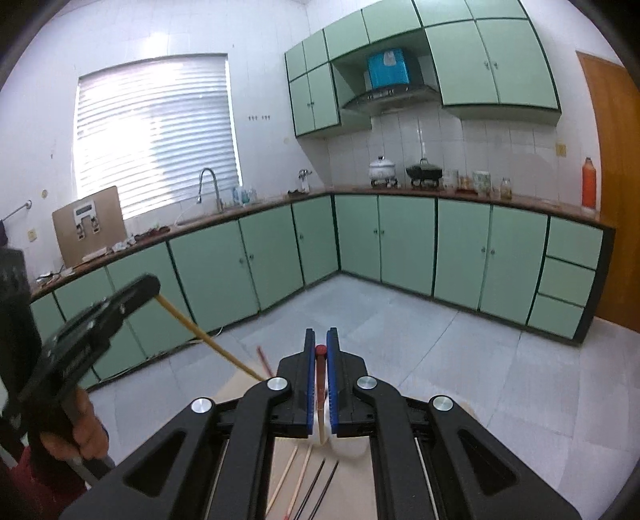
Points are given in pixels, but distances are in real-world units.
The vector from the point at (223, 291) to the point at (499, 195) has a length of 1.9 meters.
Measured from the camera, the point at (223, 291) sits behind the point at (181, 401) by 0.5 meters.
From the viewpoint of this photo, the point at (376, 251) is 1.9 meters away.
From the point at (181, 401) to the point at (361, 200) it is 1.8 meters.
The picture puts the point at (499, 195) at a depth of 1.1 meters.
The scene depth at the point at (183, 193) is 1.7 meters.
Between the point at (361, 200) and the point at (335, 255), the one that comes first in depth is the point at (361, 200).
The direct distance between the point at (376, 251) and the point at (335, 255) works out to 0.5 meters.
